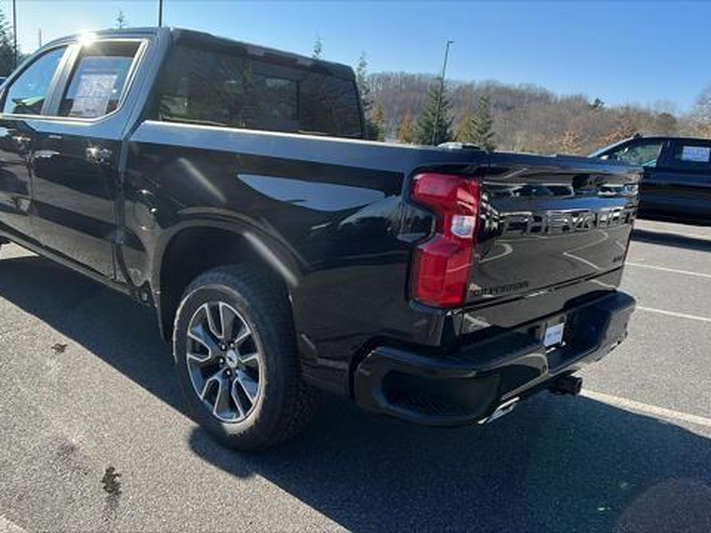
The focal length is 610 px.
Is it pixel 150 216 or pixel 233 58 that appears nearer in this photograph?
pixel 150 216

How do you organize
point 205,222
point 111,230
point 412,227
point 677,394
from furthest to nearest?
point 677,394, point 111,230, point 205,222, point 412,227

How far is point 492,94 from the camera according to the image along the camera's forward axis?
75028 millimetres

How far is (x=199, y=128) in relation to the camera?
9.30 feet

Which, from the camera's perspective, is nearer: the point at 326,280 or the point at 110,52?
the point at 326,280

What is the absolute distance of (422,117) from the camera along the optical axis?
60.8 metres

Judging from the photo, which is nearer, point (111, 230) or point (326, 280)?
point (326, 280)

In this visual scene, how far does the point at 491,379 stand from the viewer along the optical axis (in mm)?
2166

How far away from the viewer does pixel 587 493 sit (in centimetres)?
276

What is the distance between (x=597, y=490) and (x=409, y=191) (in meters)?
1.71

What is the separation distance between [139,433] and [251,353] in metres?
0.73

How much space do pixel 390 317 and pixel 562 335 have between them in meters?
1.03

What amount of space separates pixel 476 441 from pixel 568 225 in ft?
4.07

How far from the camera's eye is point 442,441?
10.2 ft

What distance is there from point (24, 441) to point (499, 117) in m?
77.2

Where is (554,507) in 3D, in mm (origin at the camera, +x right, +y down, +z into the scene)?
(849, 1029, 2637)

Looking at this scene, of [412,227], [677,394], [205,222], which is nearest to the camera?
[412,227]

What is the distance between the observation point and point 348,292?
229 centimetres

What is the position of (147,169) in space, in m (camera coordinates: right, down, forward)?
(-1.07, -0.50, 3.06)

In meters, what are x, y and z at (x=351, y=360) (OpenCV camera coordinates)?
(-0.02, 0.36, 2.33)

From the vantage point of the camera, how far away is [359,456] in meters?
2.90

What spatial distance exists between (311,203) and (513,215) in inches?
29.9

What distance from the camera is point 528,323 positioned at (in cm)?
255
